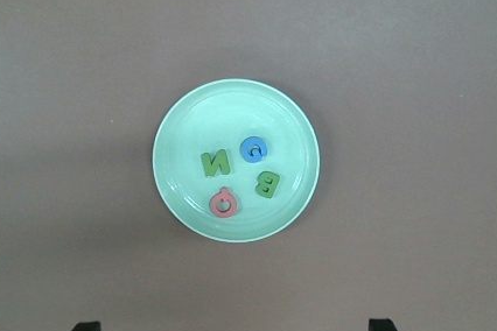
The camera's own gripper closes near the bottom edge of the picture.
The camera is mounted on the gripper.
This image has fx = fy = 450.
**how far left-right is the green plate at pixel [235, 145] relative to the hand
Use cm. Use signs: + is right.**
-2.2

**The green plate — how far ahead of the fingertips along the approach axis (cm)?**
39.4

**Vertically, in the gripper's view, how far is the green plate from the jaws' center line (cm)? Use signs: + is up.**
+3.7

